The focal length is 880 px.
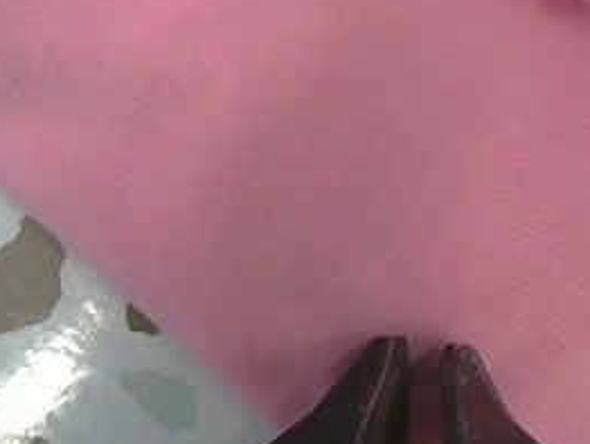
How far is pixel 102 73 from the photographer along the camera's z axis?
14.1cm

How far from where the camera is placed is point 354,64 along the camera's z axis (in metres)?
0.140

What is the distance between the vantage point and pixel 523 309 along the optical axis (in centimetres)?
14.5

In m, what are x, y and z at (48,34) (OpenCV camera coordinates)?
(-0.036, -0.028, 0.141)

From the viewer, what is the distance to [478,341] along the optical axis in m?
0.147

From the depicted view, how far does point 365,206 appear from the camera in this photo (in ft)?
0.473

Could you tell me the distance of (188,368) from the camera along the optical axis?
15.3 cm

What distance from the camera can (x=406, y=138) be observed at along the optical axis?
142 millimetres

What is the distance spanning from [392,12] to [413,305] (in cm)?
4.8

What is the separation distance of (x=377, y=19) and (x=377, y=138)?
0.019 m

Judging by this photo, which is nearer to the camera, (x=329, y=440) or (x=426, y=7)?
(x=329, y=440)

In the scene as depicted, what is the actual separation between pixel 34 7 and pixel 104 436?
0.225ft

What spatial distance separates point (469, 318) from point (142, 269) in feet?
0.176

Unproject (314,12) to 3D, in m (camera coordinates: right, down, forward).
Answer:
(0.003, -0.033, 0.139)

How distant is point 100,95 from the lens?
14.2cm

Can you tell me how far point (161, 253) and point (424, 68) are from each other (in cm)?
5.1

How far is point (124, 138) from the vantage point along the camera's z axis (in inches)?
5.62

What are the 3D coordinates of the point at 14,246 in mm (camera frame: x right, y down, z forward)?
(-43, 4, 150)
